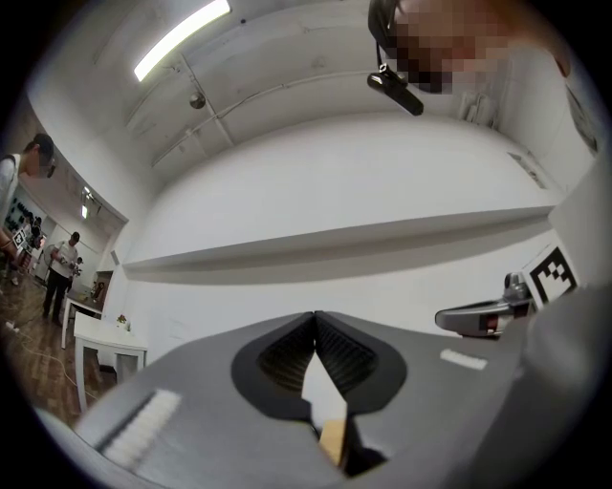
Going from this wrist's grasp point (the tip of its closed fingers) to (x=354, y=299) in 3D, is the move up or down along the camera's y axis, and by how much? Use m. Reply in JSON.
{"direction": "down", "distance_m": 0.182}

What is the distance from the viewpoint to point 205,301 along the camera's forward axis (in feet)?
2.326

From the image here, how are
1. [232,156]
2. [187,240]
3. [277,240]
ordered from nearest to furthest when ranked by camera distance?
[277,240]
[187,240]
[232,156]

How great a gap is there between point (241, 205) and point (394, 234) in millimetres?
826

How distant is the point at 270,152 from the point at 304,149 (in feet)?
1.081

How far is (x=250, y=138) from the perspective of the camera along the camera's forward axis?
1.490 m

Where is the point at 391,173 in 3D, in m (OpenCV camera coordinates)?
(0.432, -0.366, 0.644)

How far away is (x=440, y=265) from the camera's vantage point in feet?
1.727

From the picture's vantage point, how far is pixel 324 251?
701mm

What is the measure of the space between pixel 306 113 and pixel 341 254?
1.641 metres

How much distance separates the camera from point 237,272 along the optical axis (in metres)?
0.760

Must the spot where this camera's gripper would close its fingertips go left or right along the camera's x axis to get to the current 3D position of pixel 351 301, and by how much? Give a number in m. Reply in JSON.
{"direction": "right", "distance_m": 0.171}

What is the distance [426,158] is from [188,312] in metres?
1.760

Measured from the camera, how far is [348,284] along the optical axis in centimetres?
60.0

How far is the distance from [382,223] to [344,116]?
149.0 centimetres

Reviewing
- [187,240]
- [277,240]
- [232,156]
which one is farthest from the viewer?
[232,156]

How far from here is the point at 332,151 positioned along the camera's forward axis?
0.865 metres

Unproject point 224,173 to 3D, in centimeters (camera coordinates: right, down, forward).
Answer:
(-76.8, -64.1, 112.6)

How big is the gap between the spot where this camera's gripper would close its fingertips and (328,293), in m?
0.524

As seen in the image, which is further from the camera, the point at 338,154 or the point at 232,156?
the point at 232,156

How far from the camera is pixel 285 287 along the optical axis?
2.154 ft

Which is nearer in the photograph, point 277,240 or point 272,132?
point 277,240

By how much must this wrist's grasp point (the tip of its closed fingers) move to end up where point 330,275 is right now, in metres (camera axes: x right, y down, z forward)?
(0.091, 0.093, 0.528)

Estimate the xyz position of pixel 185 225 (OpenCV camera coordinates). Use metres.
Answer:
(-0.900, -0.129, 0.865)

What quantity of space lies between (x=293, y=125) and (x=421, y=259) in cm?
181.2

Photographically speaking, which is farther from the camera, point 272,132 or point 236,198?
point 272,132

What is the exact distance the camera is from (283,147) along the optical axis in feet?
3.536
